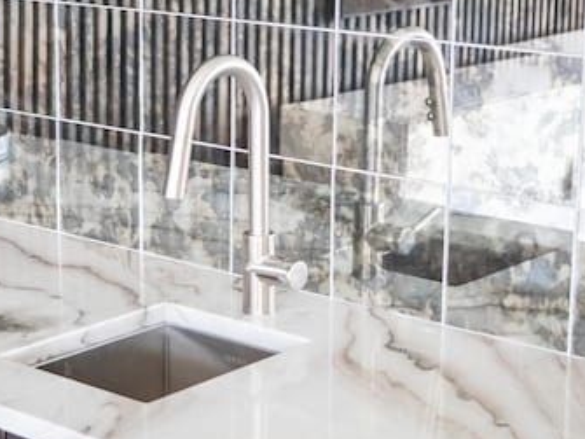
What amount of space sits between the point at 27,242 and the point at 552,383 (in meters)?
0.95

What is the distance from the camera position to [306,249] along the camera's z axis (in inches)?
84.5

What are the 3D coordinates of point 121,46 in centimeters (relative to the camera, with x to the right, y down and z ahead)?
(-26, -27, 235)

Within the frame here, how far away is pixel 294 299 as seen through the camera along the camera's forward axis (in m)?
2.12

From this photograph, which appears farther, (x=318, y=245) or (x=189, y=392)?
(x=318, y=245)

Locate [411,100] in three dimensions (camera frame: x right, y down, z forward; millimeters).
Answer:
(154, -155, 1999)

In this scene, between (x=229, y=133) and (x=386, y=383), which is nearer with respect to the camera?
(x=386, y=383)

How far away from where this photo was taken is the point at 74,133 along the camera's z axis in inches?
96.6

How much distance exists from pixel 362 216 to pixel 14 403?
0.58 m

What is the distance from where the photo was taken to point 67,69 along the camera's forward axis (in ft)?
8.01

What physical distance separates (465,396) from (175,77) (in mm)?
761

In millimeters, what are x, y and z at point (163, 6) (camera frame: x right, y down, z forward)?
(-193, -318, 2276)

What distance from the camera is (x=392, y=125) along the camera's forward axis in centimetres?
202

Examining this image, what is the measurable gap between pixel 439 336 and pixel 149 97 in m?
0.63

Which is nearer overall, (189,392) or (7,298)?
(189,392)

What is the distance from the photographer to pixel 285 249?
85.4 inches

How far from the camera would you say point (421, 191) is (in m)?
2.01

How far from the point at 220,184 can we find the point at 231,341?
0.31 metres

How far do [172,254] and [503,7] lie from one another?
0.70 meters

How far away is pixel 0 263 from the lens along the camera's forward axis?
7.52ft

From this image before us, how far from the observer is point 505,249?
1.94 meters
